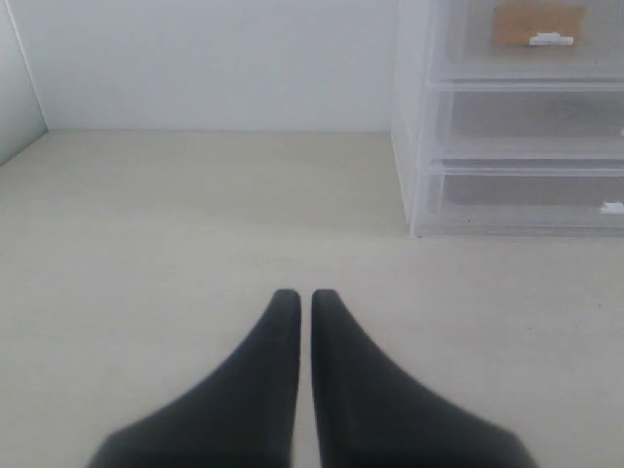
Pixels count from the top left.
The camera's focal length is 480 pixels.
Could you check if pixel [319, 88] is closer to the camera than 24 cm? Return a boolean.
false

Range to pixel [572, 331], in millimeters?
276 mm or so.

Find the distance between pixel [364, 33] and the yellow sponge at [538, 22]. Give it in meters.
Around 0.177 m, point to point.

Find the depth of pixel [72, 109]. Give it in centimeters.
That's 54.8 cm.

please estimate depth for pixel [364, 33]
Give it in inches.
Roughly 19.0 in from the viewpoint.

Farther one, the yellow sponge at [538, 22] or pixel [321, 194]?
Pixel [321, 194], by depth.

